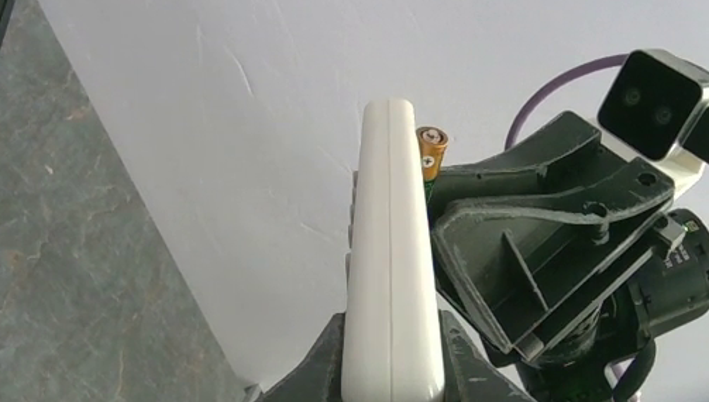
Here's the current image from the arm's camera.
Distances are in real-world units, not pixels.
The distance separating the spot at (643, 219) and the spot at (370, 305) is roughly 7.2 in.
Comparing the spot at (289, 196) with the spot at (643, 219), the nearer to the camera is the spot at (643, 219).
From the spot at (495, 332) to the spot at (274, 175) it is 22.1 in.
